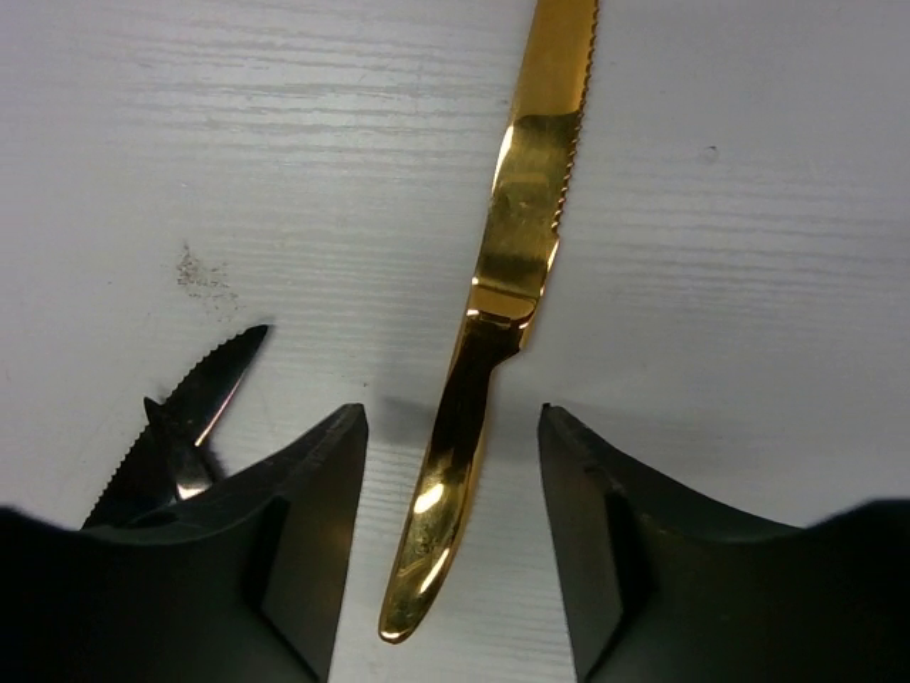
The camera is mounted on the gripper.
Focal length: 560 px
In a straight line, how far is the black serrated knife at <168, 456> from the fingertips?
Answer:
87 mm
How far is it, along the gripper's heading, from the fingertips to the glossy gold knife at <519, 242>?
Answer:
32 mm
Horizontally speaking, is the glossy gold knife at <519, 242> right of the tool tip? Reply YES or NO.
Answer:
YES
